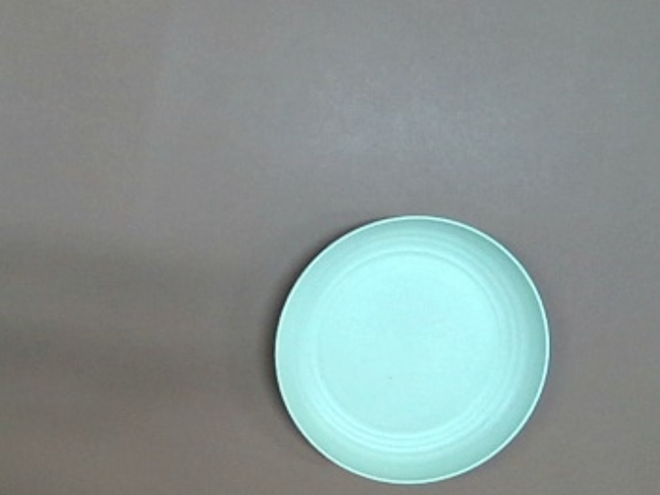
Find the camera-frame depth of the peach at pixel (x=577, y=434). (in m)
peach not found
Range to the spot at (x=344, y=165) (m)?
about 0.599 m
